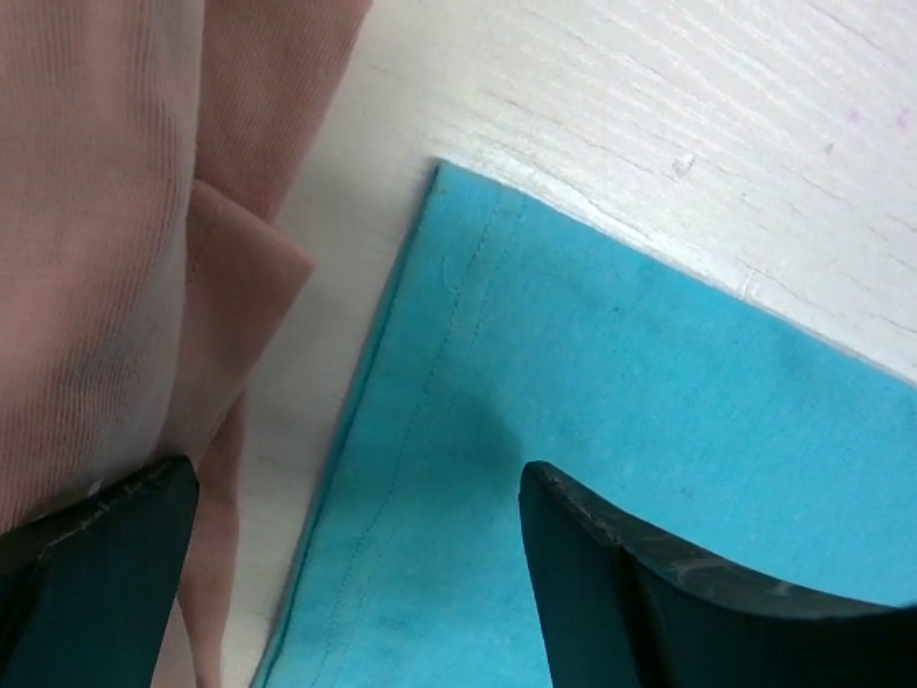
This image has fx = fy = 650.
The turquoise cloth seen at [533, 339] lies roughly 5cm from the fingertips.
